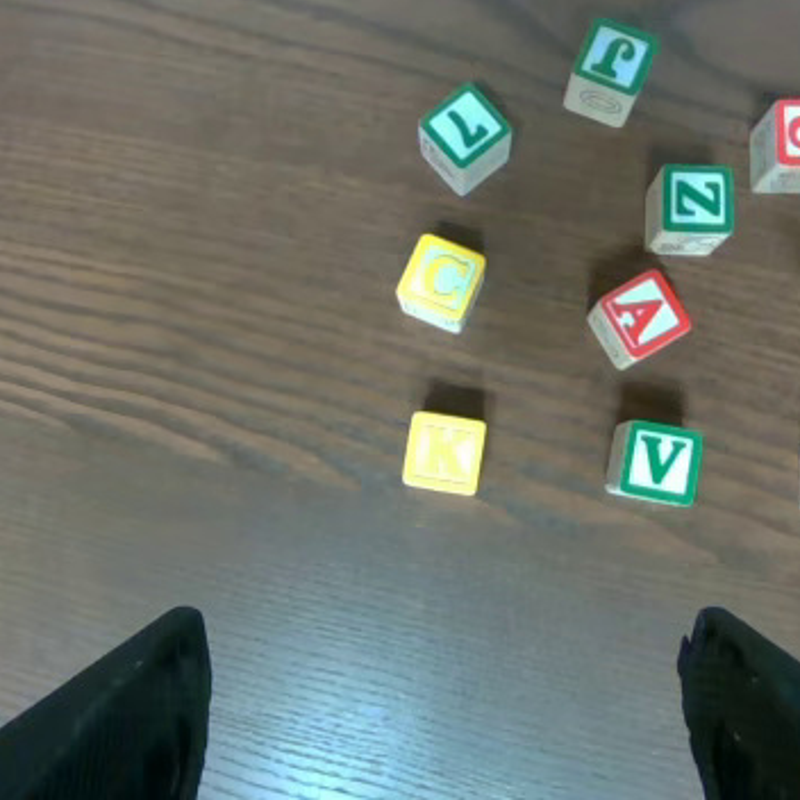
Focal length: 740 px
**Question:** Dragging a cursor across the photo from the right edge to the left edge, which would it pass first, the red-lettered cube at pixel (x=639, y=319) or the yellow cube at pixel (x=442, y=285)?
**Answer:** the red-lettered cube

**Question:** To slide the red-lettered cube at pixel (x=639, y=319) until it touches the yellow block at pixel (x=446, y=437), which way, right or left, must the red-lettered cube at pixel (x=639, y=319) be pushed as seen in the image?
**Answer:** left

